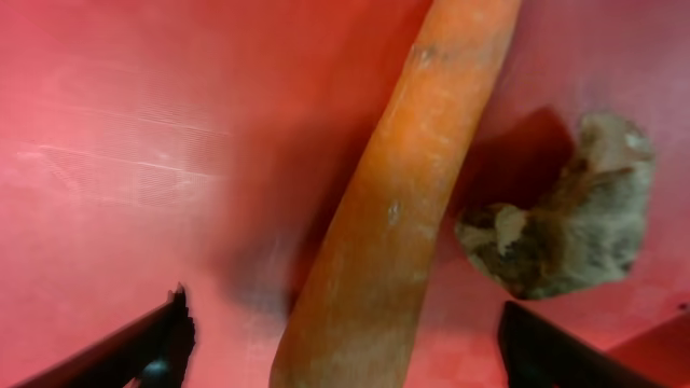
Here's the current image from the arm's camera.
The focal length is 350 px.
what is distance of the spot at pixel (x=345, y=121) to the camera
approx. 3.8 inches
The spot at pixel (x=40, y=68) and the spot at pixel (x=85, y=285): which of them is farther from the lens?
the spot at pixel (x=85, y=285)
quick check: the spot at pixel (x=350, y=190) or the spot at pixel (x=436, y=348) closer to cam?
the spot at pixel (x=350, y=190)
